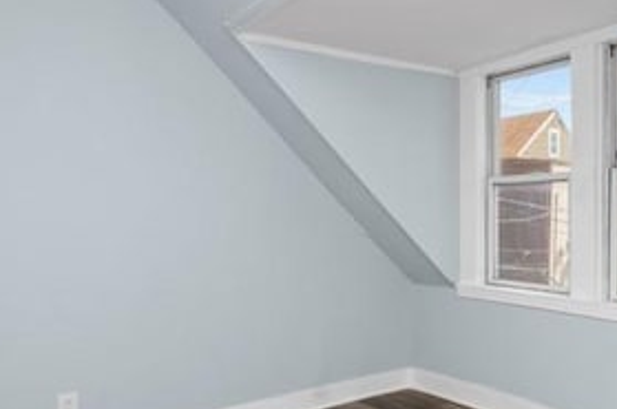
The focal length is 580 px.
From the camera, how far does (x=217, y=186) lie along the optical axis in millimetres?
3232

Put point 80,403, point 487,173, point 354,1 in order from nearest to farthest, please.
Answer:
point 354,1 → point 80,403 → point 487,173

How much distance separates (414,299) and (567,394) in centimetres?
128

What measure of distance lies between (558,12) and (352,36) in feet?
3.21

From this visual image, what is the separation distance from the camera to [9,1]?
2796 mm

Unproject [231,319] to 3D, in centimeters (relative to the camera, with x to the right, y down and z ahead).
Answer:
(-39, 63, 326)

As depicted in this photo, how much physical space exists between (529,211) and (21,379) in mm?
2686

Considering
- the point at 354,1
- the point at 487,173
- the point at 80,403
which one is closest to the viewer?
the point at 354,1

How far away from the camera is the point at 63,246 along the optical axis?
2873 millimetres

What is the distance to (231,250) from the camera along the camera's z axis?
3269mm

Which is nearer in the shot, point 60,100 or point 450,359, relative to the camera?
point 60,100

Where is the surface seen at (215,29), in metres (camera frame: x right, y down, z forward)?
(-0.42, -0.84, 2.92)

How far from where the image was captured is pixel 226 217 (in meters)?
3.26

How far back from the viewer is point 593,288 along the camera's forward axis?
2744 mm

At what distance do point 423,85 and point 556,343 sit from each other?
1653 mm

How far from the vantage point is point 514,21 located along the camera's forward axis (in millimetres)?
2605

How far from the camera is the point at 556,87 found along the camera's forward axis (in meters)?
3.06

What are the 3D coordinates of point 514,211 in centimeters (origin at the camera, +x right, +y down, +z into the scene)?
(125, 4, 336)

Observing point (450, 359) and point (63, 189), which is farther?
point (450, 359)

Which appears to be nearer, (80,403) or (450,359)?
(80,403)

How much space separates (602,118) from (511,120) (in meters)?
0.74

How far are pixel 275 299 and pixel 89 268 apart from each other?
0.99 meters

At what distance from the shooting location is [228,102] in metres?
3.27
